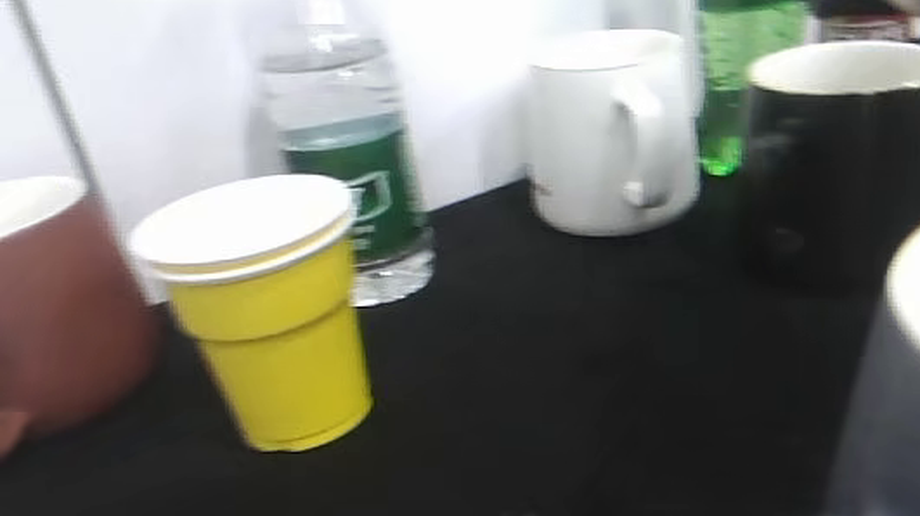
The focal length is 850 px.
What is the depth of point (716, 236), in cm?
42.4
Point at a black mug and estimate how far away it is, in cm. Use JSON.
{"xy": [844, 168], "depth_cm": 33.7}
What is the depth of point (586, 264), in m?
0.415
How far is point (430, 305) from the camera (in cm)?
39.5
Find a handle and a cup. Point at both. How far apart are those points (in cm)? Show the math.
Handle: at (648, 189), depth ≈ 41.2 cm
Cup: at (610, 111), depth ≈ 40.5 cm
Gap across the image ≈ 4.0 cm
Depth gap = 41.2 - 40.5 = 0.7 cm
Total distance = sqrt(gap across the image^2 + depth gap^2) = sqrt(4.0^2 + 0.7^2) = 4.1 cm
